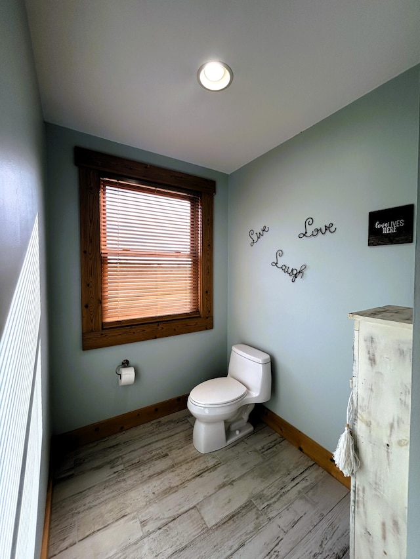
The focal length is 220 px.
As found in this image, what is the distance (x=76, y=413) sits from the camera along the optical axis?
1778mm

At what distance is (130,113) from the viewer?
151 cm

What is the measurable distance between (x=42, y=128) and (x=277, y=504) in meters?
2.80

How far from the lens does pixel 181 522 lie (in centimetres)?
126

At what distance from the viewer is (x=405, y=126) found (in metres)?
1.18

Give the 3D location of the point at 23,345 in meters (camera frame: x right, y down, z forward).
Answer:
(-0.57, 0.20, 0.68)

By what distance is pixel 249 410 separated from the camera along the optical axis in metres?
1.96

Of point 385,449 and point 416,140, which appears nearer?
point 385,449

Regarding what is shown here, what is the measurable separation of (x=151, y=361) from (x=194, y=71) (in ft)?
6.93

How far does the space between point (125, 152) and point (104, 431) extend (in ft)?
7.72

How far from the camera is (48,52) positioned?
1.09 m

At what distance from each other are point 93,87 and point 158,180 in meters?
0.79

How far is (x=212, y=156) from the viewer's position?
2.08 meters

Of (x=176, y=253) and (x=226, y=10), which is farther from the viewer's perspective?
(x=176, y=253)

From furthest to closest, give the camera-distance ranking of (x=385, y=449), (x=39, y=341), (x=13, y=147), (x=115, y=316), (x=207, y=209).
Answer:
1. (x=207, y=209)
2. (x=115, y=316)
3. (x=39, y=341)
4. (x=385, y=449)
5. (x=13, y=147)

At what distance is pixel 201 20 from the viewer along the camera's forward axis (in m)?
0.94

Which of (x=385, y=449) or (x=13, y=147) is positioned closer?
(x=13, y=147)

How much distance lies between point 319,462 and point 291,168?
7.26 feet

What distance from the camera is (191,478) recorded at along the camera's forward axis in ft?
5.00

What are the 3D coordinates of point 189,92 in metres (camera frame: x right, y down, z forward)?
(-0.12, -1.10, 1.31)

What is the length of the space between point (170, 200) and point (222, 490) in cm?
228

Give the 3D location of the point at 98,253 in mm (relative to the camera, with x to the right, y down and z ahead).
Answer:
(-898, -207, 1811)

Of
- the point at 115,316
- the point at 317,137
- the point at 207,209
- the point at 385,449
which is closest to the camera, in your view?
the point at 385,449
